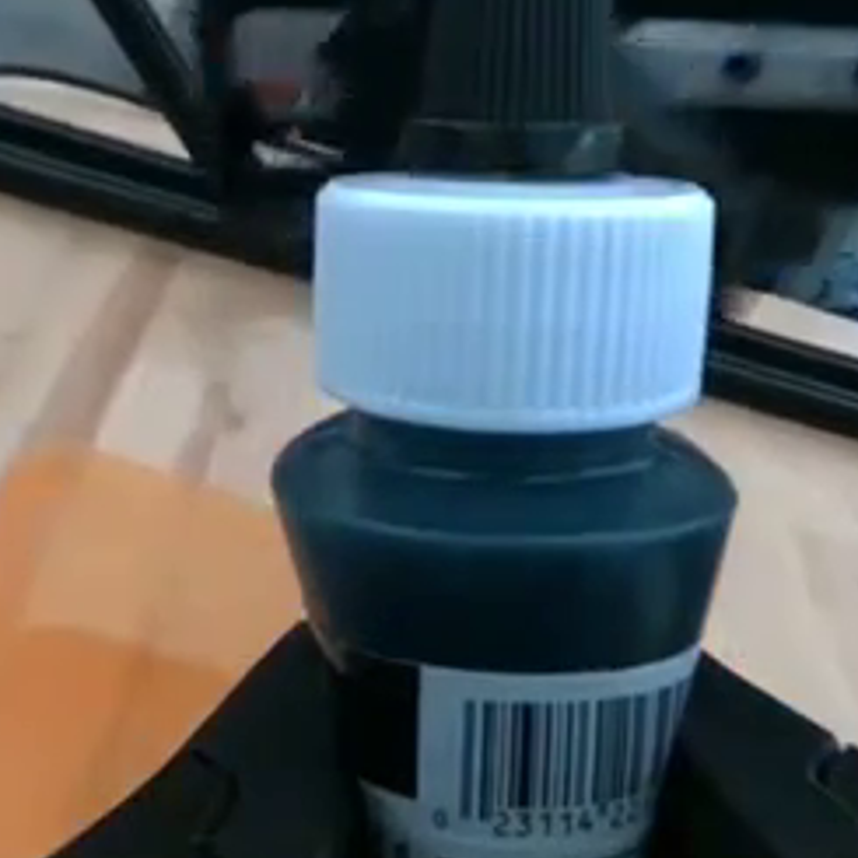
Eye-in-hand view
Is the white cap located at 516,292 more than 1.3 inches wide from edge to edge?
no
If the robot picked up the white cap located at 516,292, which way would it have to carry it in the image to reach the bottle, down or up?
down
